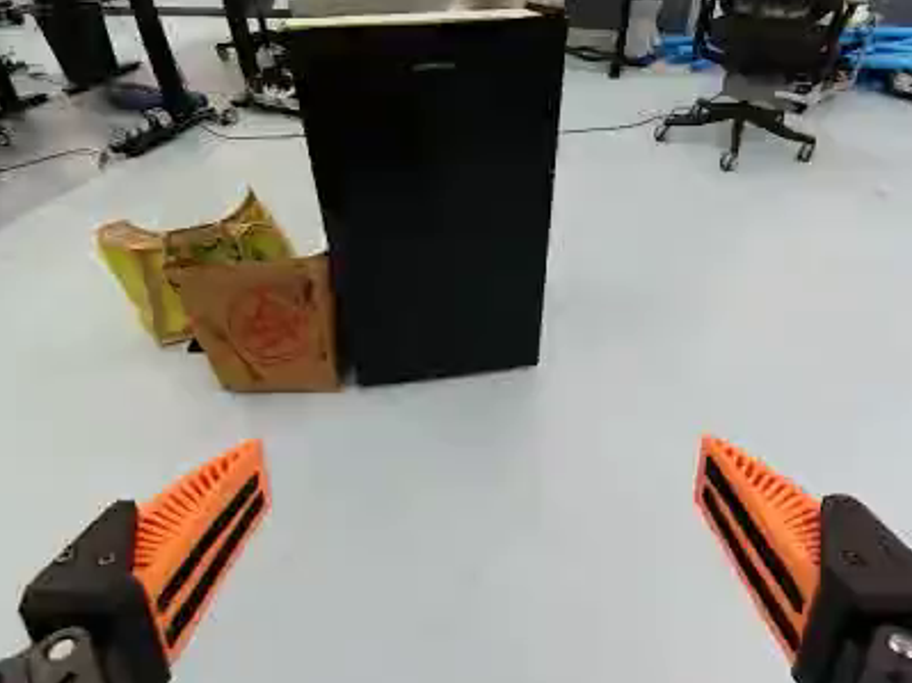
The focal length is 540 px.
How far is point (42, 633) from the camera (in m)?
0.106
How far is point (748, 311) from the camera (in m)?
1.505
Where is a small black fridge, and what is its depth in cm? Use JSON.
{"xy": [426, 81], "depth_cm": 88.9}
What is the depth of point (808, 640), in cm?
11.8
